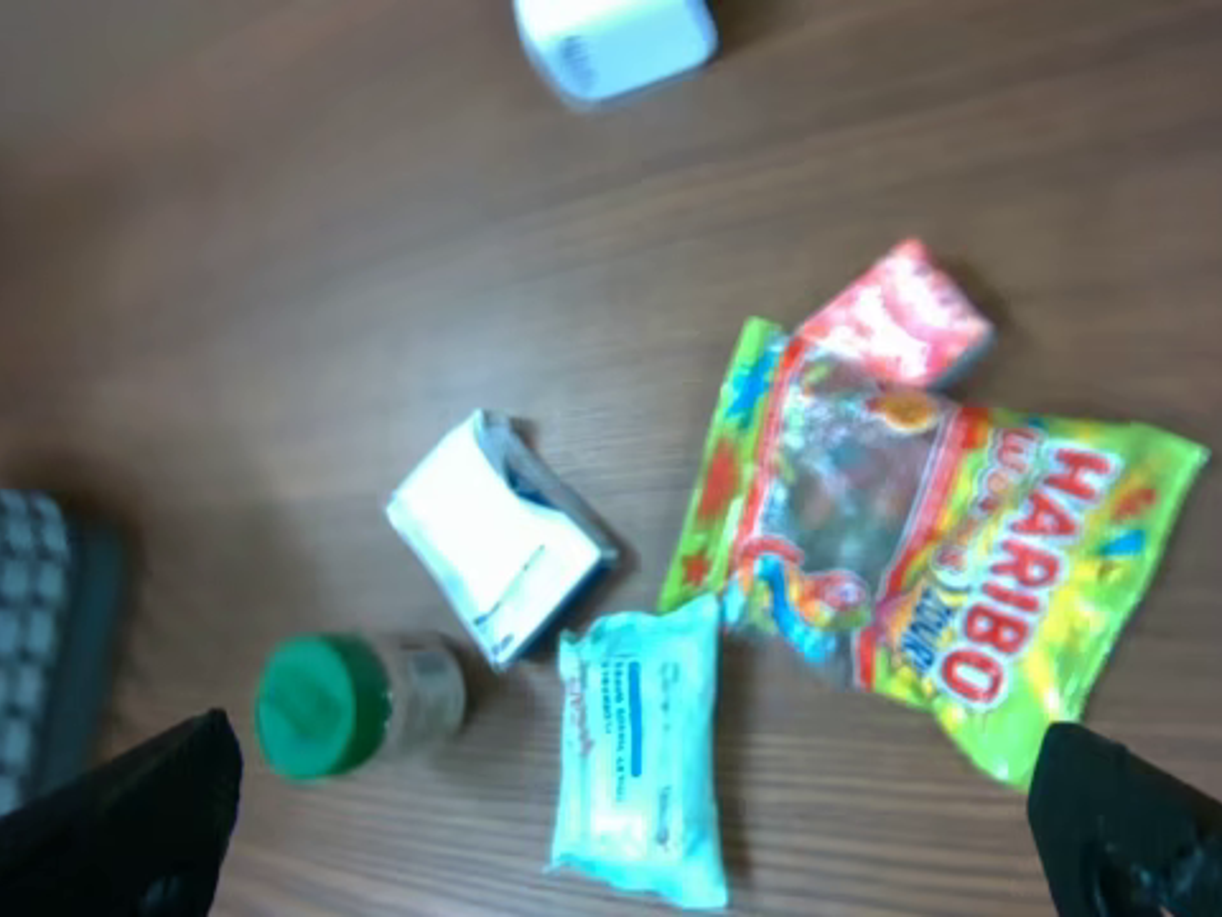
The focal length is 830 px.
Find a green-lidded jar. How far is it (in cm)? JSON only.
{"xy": [362, 696], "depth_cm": 36.8}
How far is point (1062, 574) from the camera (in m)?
0.308
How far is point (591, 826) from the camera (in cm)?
35.7
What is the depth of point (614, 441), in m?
0.424
